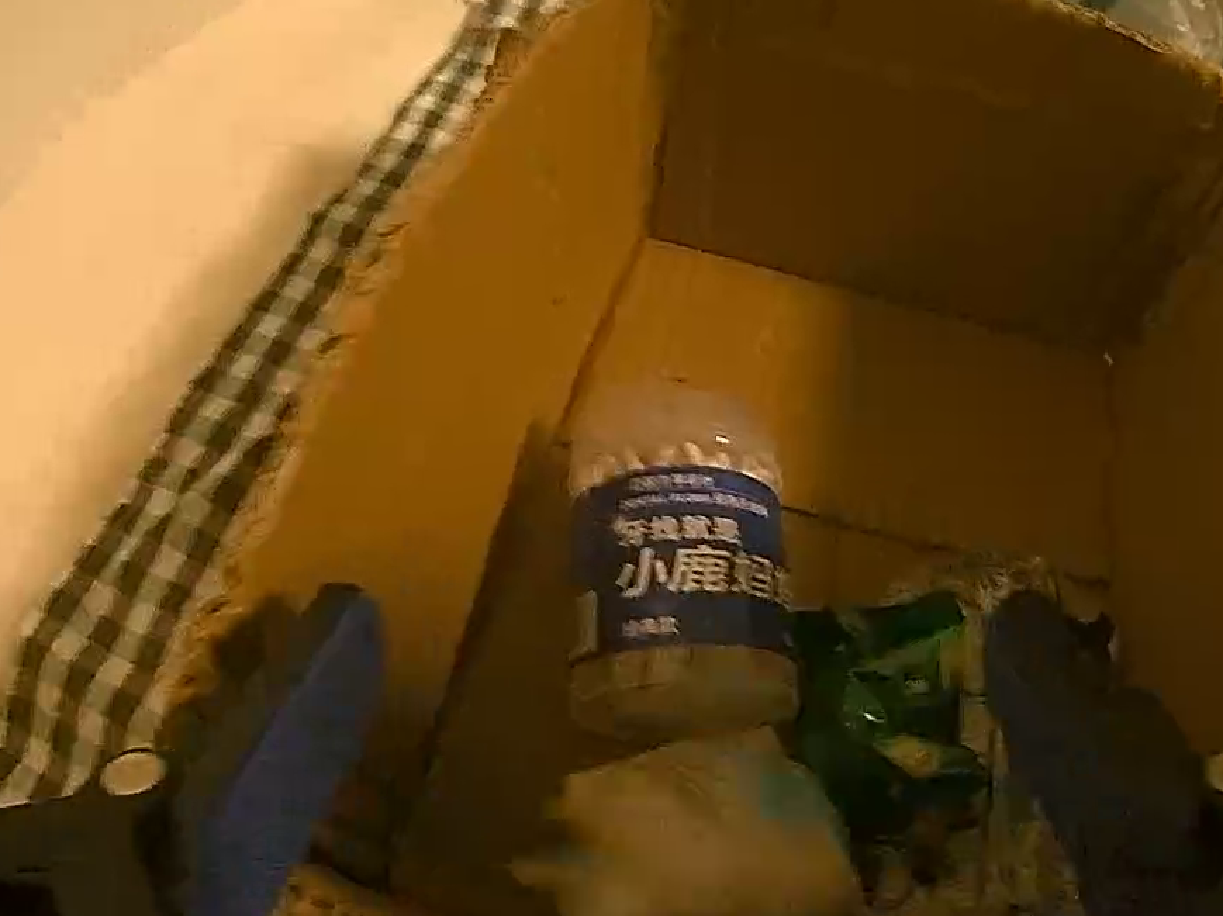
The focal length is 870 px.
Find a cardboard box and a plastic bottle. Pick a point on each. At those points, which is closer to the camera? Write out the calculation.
Cardboard box: at (1032, 286), depth ≈ 30.8 cm
Plastic bottle: at (672, 477), depth ≈ 21.9 cm
Comparison: 21.9 < 30.8
Closer: plastic bottle
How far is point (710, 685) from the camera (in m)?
0.20
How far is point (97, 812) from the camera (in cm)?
6.0
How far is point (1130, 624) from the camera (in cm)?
25.4
